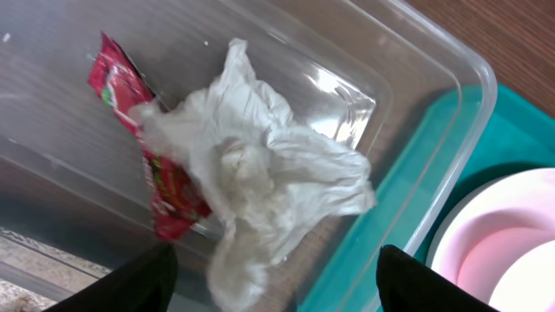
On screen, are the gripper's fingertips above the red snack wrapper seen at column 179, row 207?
No

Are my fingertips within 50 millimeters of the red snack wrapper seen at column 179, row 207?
No

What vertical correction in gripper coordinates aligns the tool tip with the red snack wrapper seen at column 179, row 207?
27 millimeters down

